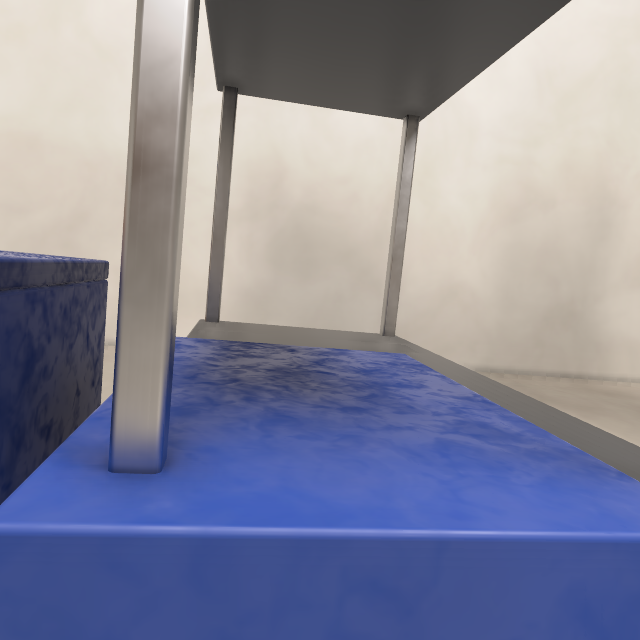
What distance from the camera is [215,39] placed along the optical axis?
31.90 inches

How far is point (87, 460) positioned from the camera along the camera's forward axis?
0.980 feet

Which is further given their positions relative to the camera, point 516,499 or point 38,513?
point 516,499

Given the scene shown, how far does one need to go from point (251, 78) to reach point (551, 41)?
174.1 cm

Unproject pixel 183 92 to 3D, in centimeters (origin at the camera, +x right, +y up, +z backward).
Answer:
(-7.3, 12.2, -27.0)

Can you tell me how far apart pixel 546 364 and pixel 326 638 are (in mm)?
2261

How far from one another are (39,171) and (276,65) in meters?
1.37

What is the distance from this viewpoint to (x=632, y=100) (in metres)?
2.20

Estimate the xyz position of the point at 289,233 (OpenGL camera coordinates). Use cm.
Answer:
(-12.3, 34.9, -202.9)

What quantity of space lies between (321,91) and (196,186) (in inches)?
42.34

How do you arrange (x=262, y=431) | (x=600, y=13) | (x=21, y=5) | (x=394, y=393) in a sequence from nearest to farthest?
(x=262, y=431), (x=394, y=393), (x=21, y=5), (x=600, y=13)

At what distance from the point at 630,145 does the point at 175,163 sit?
2.52 metres

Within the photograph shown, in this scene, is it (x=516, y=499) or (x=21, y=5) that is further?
(x=21, y=5)

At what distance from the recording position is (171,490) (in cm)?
27.1

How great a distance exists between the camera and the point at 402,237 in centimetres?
110.7

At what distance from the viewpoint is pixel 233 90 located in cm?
102.0

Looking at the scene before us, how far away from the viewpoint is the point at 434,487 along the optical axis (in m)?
0.31

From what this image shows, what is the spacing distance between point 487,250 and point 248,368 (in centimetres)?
178.9

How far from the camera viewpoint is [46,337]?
55.8 cm

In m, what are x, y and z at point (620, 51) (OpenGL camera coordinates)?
(1.293, 1.155, -2.163)

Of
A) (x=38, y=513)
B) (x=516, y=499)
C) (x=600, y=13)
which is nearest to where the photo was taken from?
(x=38, y=513)

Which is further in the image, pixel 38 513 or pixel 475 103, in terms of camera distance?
pixel 475 103

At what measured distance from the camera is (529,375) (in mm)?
2257
